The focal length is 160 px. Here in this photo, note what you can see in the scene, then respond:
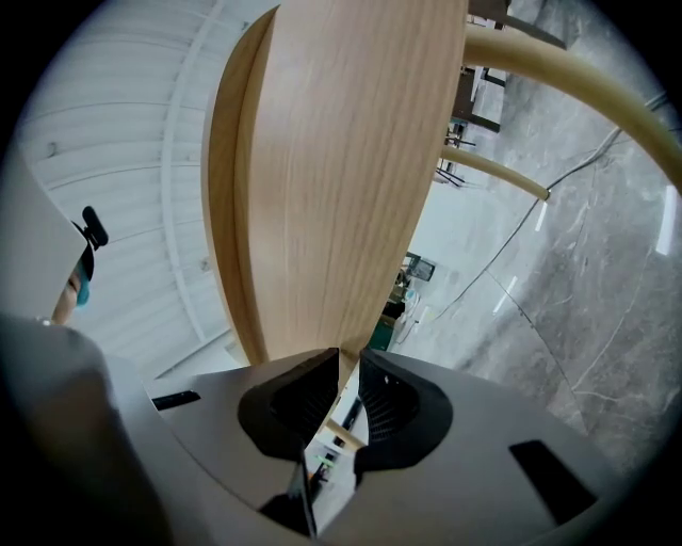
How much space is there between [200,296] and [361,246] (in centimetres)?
317.2

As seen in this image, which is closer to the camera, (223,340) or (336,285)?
(336,285)

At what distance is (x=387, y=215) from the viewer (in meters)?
0.067

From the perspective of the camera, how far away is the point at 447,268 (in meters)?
1.082

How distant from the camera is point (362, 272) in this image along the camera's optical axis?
0.274 feet

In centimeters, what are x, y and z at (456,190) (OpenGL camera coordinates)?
(97.2, 73.2, -120.4)

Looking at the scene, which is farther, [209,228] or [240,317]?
[240,317]

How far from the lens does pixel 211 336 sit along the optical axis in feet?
7.833

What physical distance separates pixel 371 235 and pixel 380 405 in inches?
3.82

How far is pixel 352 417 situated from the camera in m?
1.629

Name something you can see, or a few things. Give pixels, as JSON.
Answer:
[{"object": "wooden panel", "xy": [330, 192]}]

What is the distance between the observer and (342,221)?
0.078m

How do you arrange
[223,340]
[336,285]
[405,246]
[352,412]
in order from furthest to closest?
1. [223,340]
2. [352,412]
3. [336,285]
4. [405,246]

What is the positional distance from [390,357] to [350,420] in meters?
2.386

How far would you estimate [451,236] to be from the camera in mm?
1344

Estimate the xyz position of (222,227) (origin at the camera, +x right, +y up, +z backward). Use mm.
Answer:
(-105, 36, -111)

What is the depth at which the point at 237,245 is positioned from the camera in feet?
0.394

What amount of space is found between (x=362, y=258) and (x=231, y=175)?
124mm
